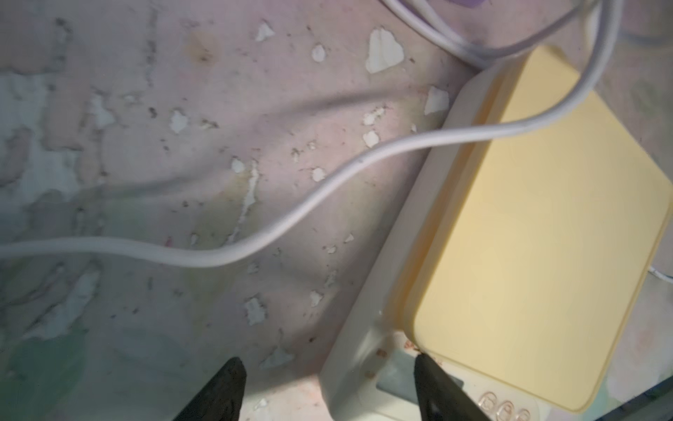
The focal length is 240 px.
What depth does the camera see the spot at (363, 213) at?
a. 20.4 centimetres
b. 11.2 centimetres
b
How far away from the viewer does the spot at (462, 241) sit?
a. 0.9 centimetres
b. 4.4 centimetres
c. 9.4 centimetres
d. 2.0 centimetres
c
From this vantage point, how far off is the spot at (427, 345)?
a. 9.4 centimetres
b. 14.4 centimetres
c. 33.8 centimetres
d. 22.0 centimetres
a
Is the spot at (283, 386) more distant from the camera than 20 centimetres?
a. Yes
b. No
b
